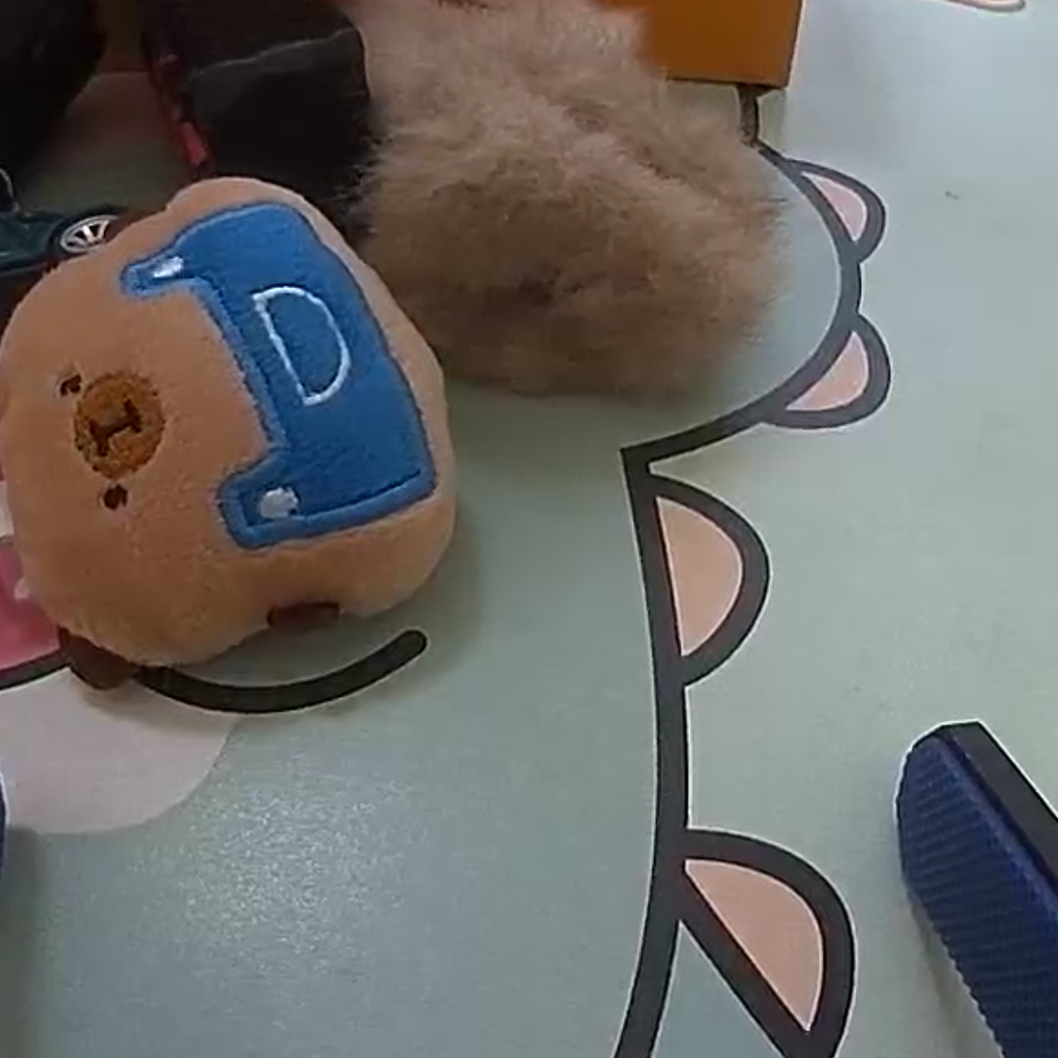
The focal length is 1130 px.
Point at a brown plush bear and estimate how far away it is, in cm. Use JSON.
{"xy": [223, 423], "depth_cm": 11.3}
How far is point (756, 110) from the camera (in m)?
0.214
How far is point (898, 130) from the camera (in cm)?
21.0
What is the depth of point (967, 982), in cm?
9.3
